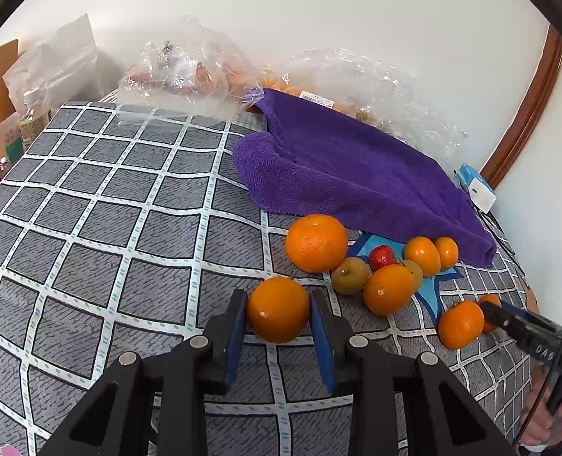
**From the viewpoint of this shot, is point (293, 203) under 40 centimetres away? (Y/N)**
Y

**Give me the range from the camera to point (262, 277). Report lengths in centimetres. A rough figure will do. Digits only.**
14

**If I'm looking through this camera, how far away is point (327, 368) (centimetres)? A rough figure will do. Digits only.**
7

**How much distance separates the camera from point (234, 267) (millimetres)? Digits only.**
134

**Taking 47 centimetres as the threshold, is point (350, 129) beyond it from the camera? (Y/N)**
N

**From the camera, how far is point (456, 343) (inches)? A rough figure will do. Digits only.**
5

